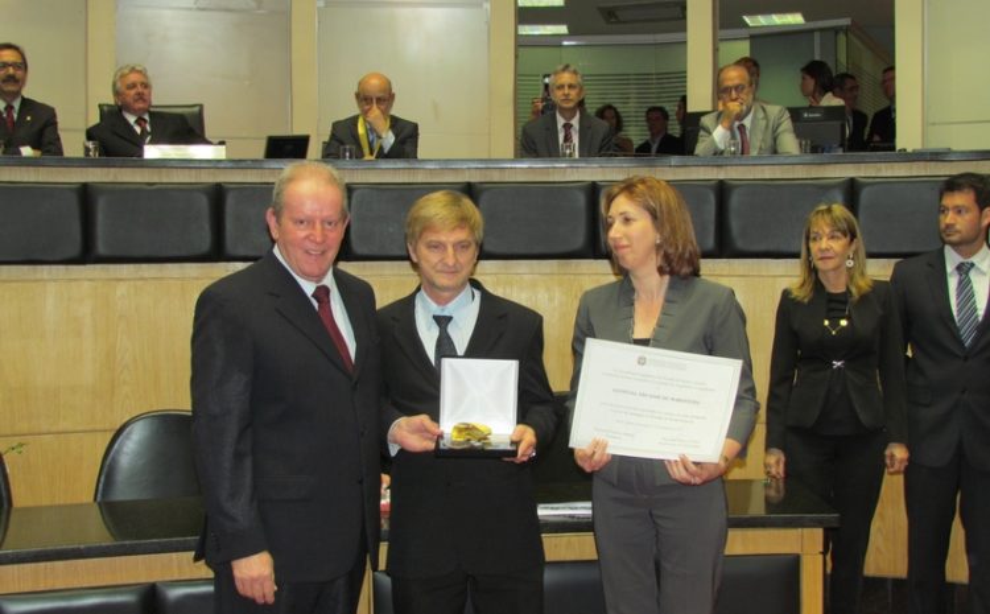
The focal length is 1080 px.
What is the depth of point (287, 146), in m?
5.586
